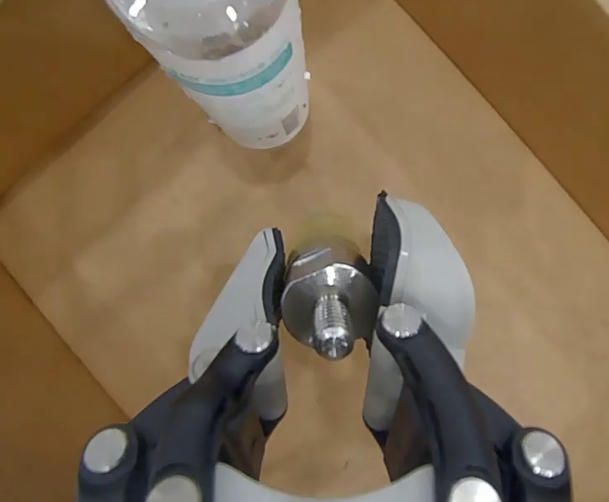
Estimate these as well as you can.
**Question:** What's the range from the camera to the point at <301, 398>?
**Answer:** Looks like 0.172 m.

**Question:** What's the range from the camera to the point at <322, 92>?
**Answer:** Looks like 0.169 m.

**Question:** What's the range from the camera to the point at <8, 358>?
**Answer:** Looks like 0.149 m.

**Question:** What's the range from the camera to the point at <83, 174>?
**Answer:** Looks like 0.178 m.

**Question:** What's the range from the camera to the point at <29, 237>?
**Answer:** Looks like 0.180 m.

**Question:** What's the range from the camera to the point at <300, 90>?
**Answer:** Looks like 0.131 m.

